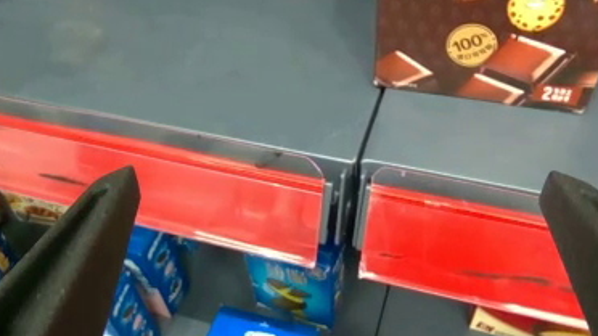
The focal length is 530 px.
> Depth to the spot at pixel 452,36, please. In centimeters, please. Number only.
22.0
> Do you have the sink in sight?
no
